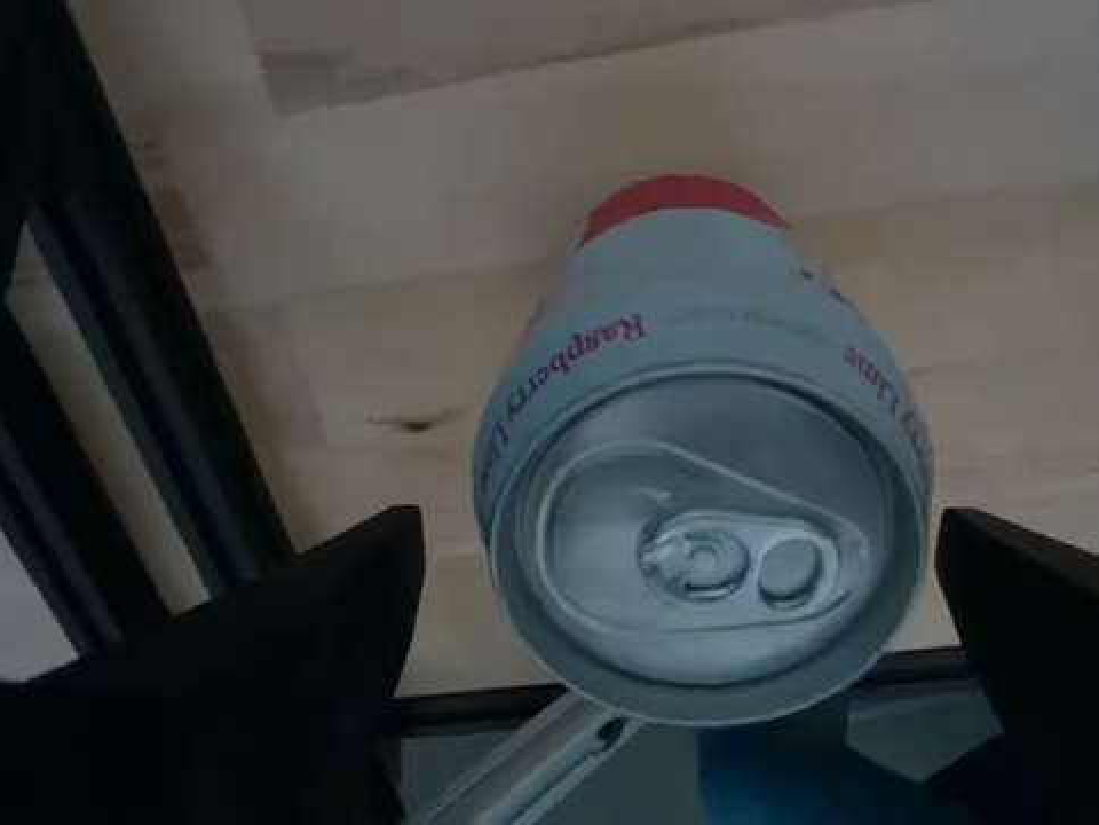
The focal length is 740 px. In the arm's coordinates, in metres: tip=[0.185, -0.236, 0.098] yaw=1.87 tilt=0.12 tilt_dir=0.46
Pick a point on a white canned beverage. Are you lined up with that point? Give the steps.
White canned beverage: at (704, 448)
Going straight down, the gripper lands at: (694, 549)
Offset right in the picture ≈ -0.002 m
Offset up in the picture ≈ 0.028 m
Picture right, in the arm's axes = (cos(yaw), sin(yaw)) = (cos(1.87), sin(1.87)) = (-0.295, 0.956)
Picture up, in the arm's axes = (-sin(yaw), cos(yaw)) = (-0.956, -0.295)
Move = offset right × picture right + offset up × picture up = -0.002 × (-0.295, 0.956) + 0.028 × (-0.956, -0.295) = (-0.026, -0.010) m
Goal = tip + move = (0.185, -0.236) + (-0.026, -0.010) = (0.159, -0.246) m
Distance to move = √((-0.026)² + (-0.010)²) = 0.028 m
Lined up (within 0.02 m)? 0.028 ≥ 0.02, so no
